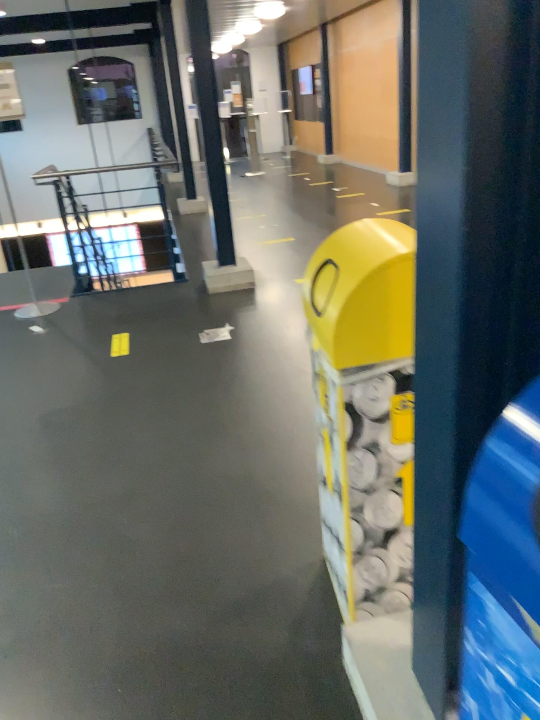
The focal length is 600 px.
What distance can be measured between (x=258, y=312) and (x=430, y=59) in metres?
3.41

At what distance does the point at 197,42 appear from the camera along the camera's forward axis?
174 inches

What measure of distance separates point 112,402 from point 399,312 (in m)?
2.30

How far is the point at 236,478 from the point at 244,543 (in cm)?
40

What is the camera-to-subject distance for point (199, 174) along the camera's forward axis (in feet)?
15.4

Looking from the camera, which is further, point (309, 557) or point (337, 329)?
point (309, 557)

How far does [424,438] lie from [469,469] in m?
0.27

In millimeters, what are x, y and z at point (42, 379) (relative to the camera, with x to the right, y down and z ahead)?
(-1309, 159, 3471)

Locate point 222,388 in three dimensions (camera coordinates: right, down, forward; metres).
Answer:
(-0.25, 0.19, 3.19)

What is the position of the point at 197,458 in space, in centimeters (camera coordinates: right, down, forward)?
(-31, 46, 258)

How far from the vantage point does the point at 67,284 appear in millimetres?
4875

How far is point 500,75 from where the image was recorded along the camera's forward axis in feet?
2.79

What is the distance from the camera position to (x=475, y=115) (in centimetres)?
86

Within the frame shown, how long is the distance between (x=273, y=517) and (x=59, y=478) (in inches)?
38.0

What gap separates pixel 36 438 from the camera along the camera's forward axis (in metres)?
2.84

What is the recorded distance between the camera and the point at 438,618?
120cm

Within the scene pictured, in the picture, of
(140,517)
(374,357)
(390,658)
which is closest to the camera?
(374,357)

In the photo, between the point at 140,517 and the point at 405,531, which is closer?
the point at 405,531

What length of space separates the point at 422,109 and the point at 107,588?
167 centimetres

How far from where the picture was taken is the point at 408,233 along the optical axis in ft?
4.14

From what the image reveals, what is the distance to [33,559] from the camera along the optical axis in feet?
6.76

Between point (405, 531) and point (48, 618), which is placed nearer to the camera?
point (405, 531)

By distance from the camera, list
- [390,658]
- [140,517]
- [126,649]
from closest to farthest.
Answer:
[390,658] < [126,649] < [140,517]
